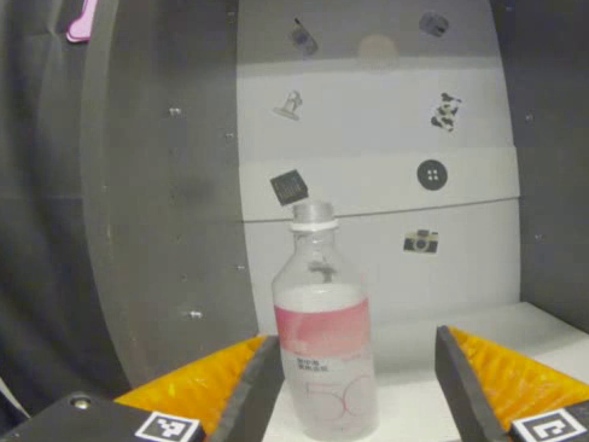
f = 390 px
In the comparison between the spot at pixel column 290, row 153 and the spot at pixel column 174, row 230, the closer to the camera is the spot at pixel column 174, row 230.
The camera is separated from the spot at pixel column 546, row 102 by 36 cm.
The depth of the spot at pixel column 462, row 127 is 47 cm.
